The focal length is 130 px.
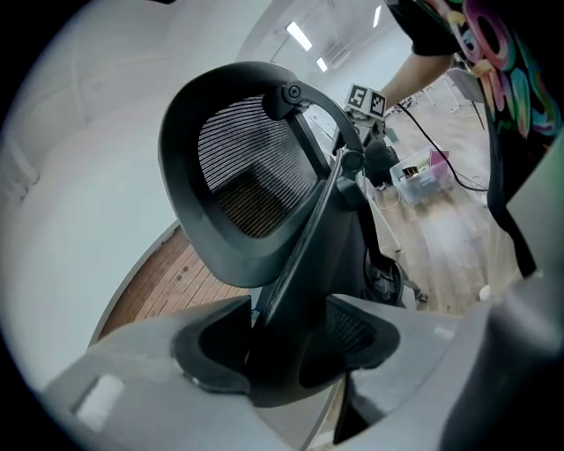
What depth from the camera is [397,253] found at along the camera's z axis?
34.41 inches

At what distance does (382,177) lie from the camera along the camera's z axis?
1.394 m

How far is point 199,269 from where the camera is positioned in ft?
2.508

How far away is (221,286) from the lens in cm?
79.8

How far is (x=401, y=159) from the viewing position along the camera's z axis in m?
1.532

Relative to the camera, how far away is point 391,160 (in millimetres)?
1223
